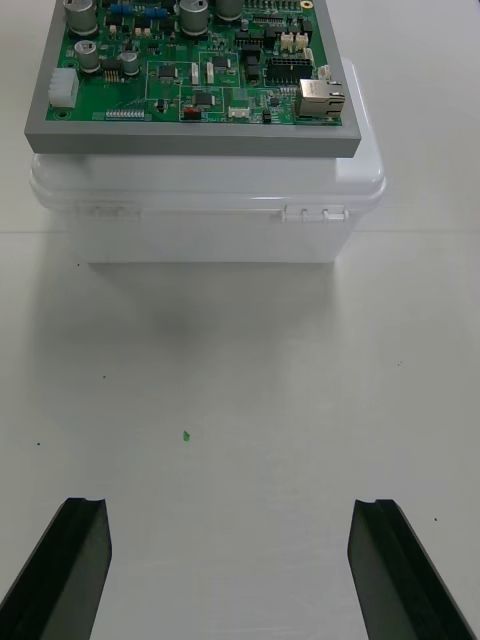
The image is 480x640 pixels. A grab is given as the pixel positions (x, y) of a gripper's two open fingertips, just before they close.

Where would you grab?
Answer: [[115, 89], [140, 50]]

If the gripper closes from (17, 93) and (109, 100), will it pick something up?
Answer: Yes

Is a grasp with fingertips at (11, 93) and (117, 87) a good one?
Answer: Yes

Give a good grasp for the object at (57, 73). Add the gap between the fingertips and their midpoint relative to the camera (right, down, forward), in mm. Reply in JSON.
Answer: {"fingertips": [[36, 88], [95, 91]], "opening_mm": 33, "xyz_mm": [-98, -135, 227]}

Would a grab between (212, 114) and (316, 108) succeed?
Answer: No

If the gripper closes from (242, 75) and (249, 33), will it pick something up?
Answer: No

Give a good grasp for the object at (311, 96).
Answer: [[311, 74], [335, 140]]

